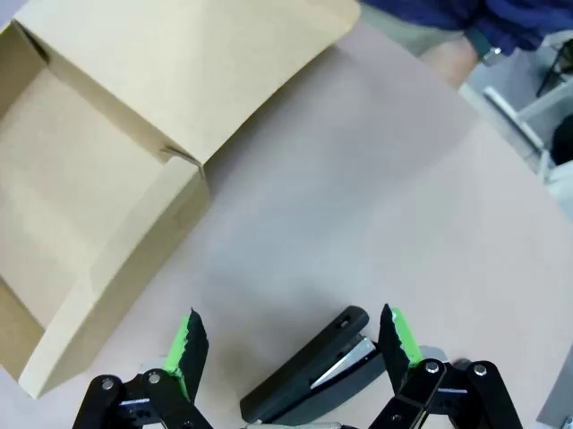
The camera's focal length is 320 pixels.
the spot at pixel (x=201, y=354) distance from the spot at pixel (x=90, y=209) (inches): 7
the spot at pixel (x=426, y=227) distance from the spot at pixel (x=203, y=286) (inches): 8
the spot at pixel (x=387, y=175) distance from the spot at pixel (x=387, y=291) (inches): 4
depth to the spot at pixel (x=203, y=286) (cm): 25
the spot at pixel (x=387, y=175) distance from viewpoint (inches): 11
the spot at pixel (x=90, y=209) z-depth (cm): 24
